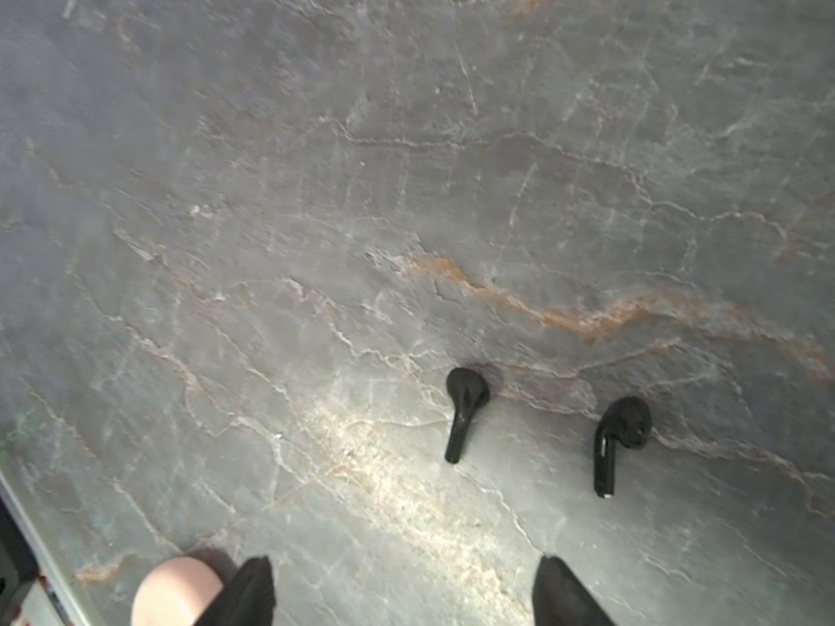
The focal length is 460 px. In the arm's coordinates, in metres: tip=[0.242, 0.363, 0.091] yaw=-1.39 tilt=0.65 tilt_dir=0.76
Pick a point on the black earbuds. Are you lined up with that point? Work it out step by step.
Black earbuds: at (466, 403)
Going straight down, the gripper lands at: (480, 483)
Error right in the image ≈ -0.002 m
Error up in the image ≈ 0.028 m
Image right, in the arm's axes = (cos(yaw), sin(yaw)) = (cos(-1.39), sin(-1.39)) = (0.180, -0.984)
Image up, in the arm's axes = (-sin(yaw), cos(yaw)) = (0.984, 0.180)
Move = error right × image right + error up × image up = -0.002 × (0.180, -0.984) + 0.028 × (0.984, 0.180) = (0.027, 0.007) m
New position = tip + move = (0.242, 0.363) + (0.027, 0.007) = (0.269, 0.370) m
Length of the move = √(0.027² + 0.007²) = 0.028 m
Lined up (within 0.02 m)? 0.028 ≥ 0.02, so no
